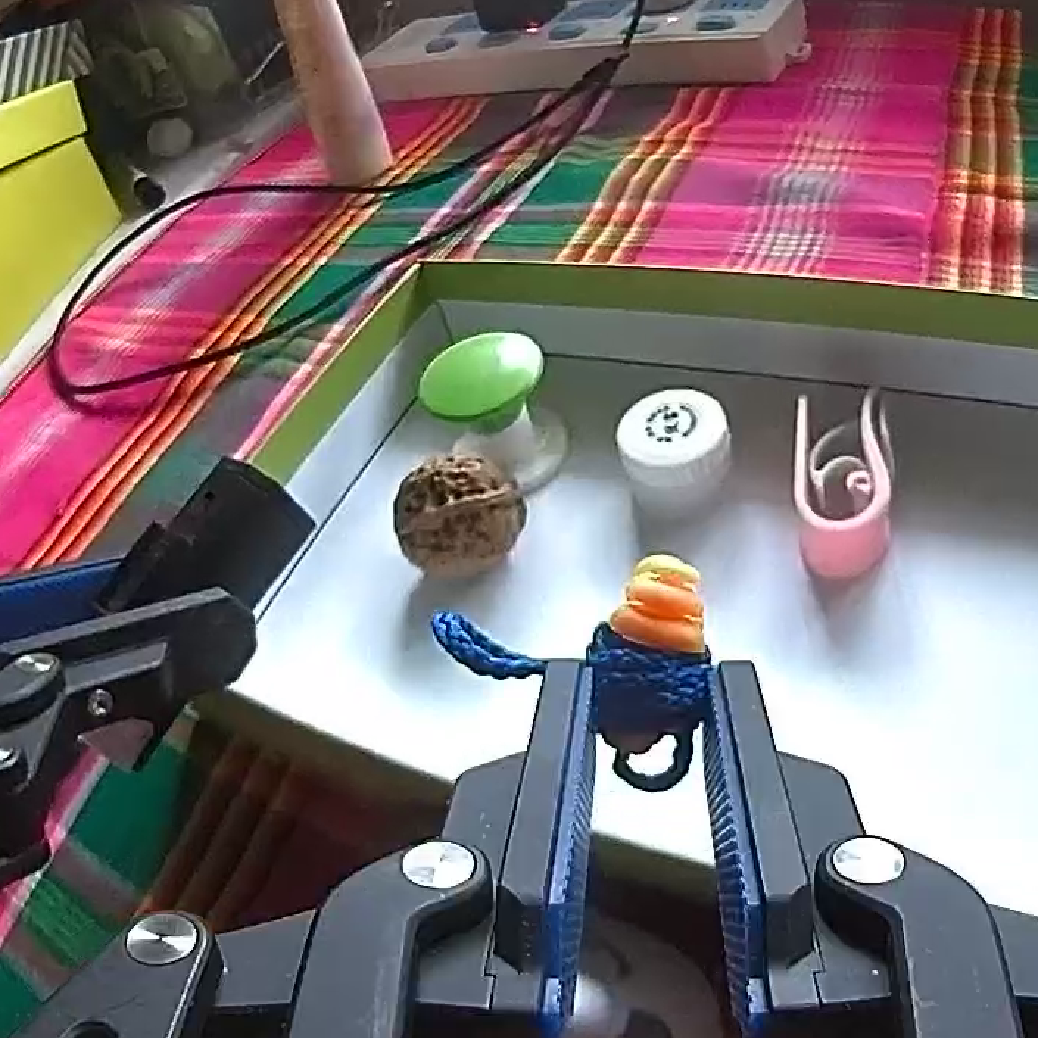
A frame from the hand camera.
[request] Starting at the white cap seen at (673, 439) in the picture, which horizontal direction leads away from the green-capped knob, left or right?
[reply] right
[request] After rotating the image a quarter turn to the right, would the pink clip sit above or below the walnut?
[reply] below
[request] Suppose the camera faces due south. Is the white cap seen at (673, 439) on the west or east side of the pink clip?
[reply] east
